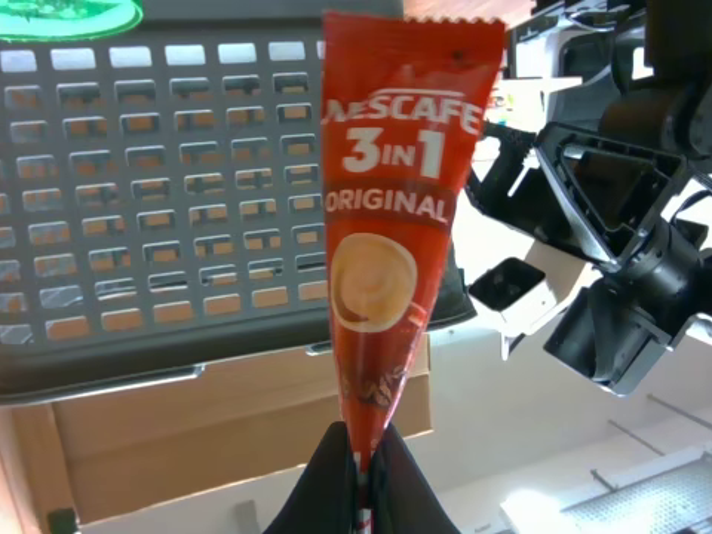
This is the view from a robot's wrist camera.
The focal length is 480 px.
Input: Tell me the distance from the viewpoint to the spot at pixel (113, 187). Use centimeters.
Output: 33.7 cm.
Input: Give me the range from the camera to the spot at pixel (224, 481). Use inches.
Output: 37.5 in.
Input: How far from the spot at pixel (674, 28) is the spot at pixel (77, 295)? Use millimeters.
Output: 435 mm.
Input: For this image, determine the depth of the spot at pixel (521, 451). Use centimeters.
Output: 272.9 cm.
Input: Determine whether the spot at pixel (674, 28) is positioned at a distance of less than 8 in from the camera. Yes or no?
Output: No.
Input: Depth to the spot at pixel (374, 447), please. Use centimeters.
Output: 7.9 cm.
